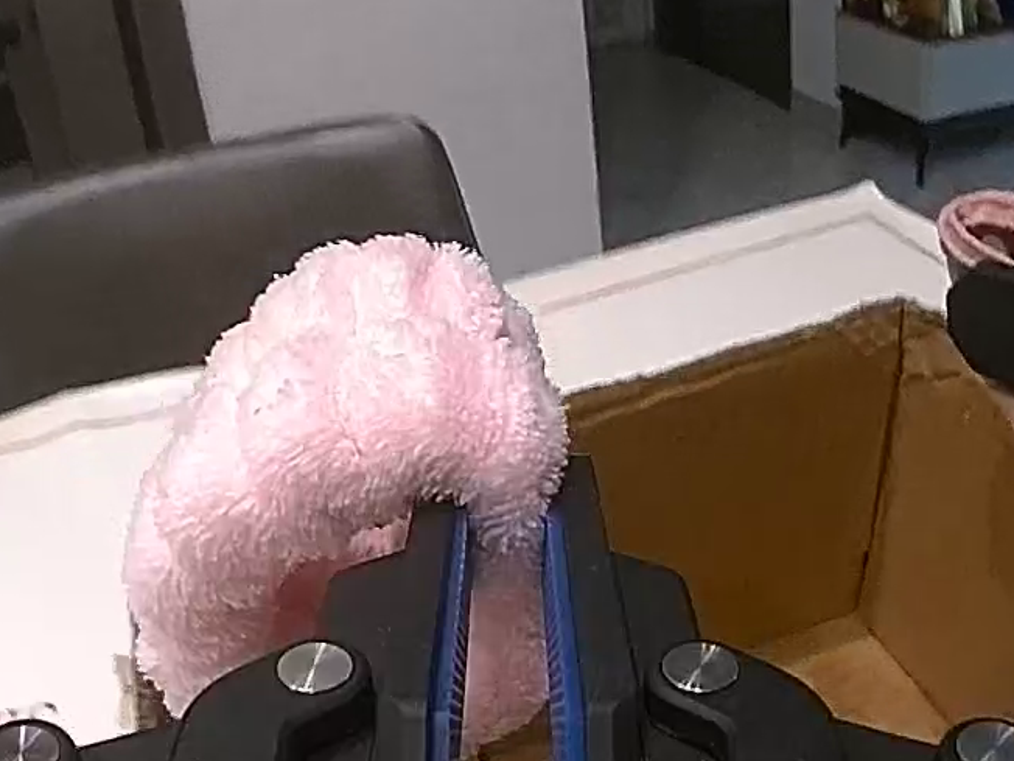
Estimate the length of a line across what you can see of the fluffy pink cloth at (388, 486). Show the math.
True size ~ 4.8 cm
Endpoints: (158, 457), (547, 506)
Size in the image = sqrt((547 - 158)**2 + (506 - 457)**2) = 392 px
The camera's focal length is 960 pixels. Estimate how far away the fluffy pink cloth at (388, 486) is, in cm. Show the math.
Depth = focal length * true size / size in the image = 960 * 4.8 / 392 = 11.8 cm
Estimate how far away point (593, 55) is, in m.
3.612
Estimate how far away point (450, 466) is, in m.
0.108
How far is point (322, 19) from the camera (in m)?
1.318
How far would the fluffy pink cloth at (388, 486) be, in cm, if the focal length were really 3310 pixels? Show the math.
Depth = focal length * true size / size in the image = 3310 * 4.8 / 392 = 40.5 cm
